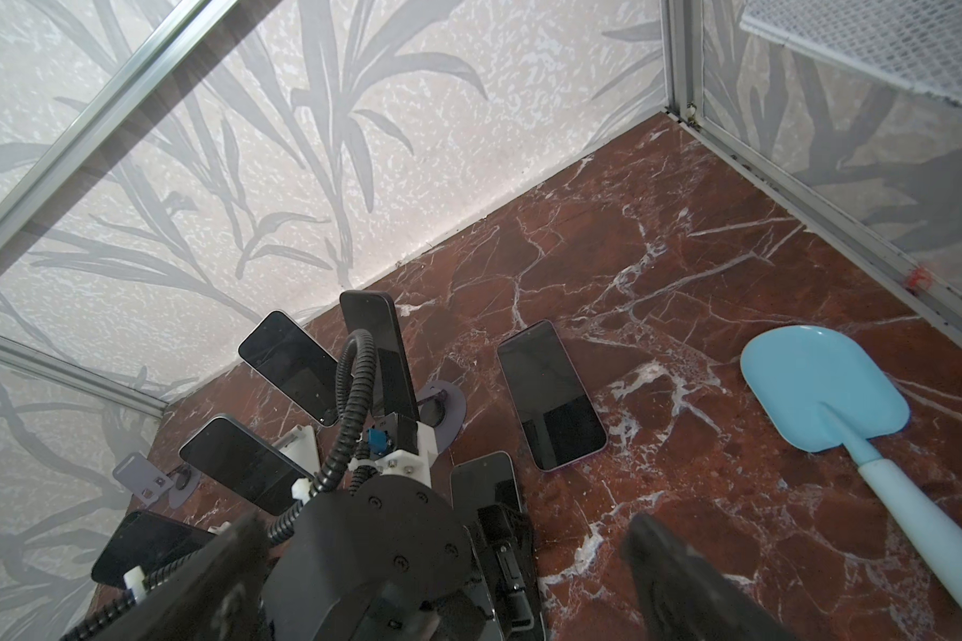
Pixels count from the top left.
[request] Is moving the gripper left a move away from the phone located at (559, 419)?
[reply] Yes
[request] Looking at this wrist camera image, in which direction, left or right, would the blue plastic spade located at (826, 395) have to be shifted to sit in line with the gripper?
[reply] Left
[request] Moving 300 millimeters along the pointing direction, do the gripper's fingertips undershoot the blue plastic spade located at (826, 395)?
[reply] No
